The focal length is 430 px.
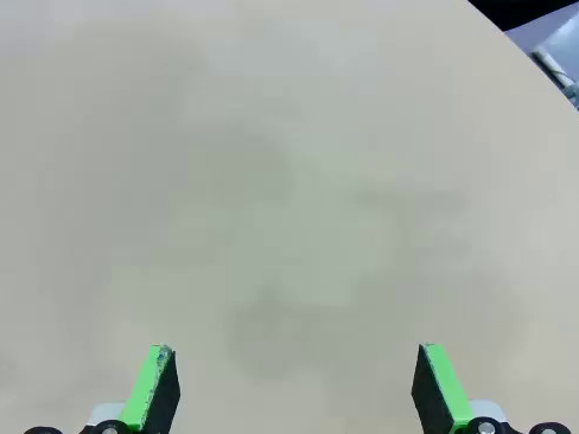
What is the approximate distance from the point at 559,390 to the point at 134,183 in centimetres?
35.7

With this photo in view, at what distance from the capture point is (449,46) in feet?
1.02

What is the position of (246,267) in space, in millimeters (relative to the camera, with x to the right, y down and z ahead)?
(-26, 30, 255)

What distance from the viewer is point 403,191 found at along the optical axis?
0.28 metres

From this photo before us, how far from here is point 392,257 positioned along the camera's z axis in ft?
0.90

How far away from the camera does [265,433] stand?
240 mm

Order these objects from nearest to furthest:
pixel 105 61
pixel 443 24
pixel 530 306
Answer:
pixel 105 61 < pixel 530 306 < pixel 443 24

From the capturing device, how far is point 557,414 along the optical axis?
0.28 meters

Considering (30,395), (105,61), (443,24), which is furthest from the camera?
(443,24)

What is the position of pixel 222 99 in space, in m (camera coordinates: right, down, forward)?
(-0.043, -0.077, 0.270)

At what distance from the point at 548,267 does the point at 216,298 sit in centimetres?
25.4

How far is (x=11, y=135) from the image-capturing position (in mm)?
241

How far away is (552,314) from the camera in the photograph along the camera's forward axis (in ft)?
0.95

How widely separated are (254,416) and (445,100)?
0.26 metres

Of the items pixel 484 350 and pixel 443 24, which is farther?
pixel 443 24

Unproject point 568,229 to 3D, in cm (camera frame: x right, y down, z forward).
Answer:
(23.3, 0.8, 30.6)

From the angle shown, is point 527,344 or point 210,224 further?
point 527,344

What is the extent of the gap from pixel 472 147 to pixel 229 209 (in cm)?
18.4

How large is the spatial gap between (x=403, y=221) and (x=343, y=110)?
0.08 m

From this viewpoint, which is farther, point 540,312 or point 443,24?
point 443,24

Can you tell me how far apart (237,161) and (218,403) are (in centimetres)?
14.9

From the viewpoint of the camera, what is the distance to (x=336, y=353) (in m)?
0.26

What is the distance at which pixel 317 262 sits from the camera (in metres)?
0.26
